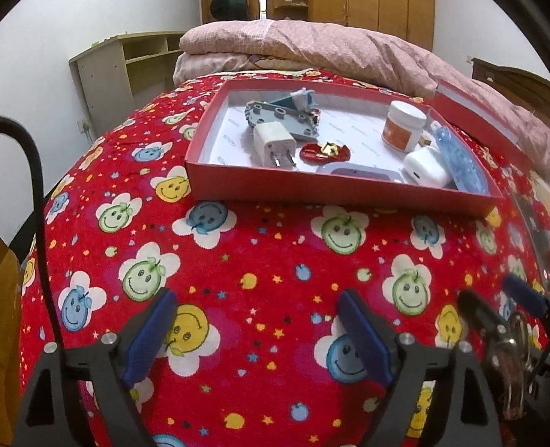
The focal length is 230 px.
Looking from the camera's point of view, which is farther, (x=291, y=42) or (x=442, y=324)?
(x=291, y=42)

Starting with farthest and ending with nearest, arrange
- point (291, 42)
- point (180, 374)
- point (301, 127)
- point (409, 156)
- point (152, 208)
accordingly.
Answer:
point (291, 42) > point (301, 127) > point (409, 156) > point (152, 208) > point (180, 374)

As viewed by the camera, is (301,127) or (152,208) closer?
(152,208)

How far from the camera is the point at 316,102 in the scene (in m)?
0.25

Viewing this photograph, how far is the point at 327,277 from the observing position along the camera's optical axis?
0.403 ft

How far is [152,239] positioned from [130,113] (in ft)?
4.22

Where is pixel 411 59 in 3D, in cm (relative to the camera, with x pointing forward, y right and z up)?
(55.0, 49.7, 57.7)

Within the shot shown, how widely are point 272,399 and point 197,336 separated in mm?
48

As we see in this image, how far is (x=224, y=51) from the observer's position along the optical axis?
60.4 cm

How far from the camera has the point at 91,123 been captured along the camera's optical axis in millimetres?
994

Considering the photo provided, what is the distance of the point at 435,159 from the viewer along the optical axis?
0.17m

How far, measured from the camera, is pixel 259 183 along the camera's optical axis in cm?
13.5

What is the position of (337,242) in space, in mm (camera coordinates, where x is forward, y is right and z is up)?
(136, 38, -12)

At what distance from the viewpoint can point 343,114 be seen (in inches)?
9.71

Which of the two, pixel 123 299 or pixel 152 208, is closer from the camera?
pixel 123 299

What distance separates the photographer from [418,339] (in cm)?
9.9

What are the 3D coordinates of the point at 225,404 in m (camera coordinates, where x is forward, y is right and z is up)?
(0.080, -0.021, -0.083)

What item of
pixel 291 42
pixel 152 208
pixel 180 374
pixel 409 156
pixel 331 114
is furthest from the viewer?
pixel 291 42

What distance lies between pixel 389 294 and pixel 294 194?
0.08 meters

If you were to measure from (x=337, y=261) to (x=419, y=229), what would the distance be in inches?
2.95

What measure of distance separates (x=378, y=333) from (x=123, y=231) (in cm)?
16.0

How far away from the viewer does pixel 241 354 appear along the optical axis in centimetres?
9.6

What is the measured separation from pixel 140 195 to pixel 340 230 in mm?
147
